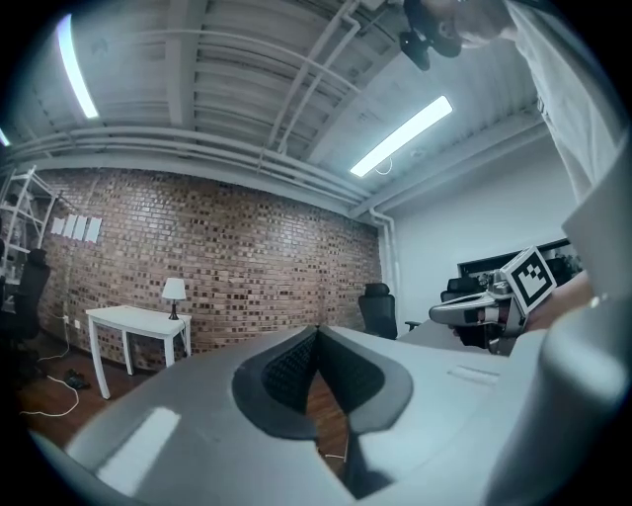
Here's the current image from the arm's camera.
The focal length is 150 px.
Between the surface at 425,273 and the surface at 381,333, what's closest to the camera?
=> The surface at 381,333, it seems.
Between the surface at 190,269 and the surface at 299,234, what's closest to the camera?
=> The surface at 190,269, it seems.
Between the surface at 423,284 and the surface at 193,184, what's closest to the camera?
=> The surface at 193,184, it seems.
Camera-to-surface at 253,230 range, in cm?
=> The depth is 176 cm.
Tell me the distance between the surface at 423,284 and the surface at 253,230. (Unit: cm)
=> About 264 cm apart.
